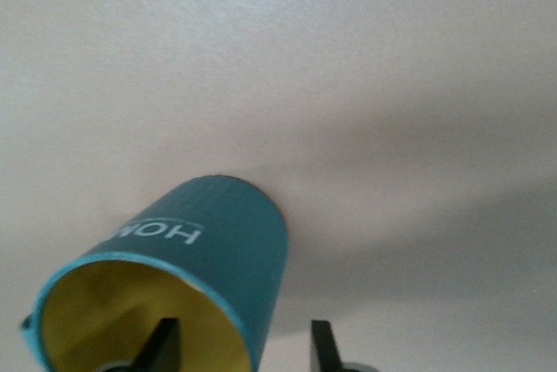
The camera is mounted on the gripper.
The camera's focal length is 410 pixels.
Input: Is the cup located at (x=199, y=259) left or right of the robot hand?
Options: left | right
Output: left
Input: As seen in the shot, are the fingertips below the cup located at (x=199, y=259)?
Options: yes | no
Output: yes
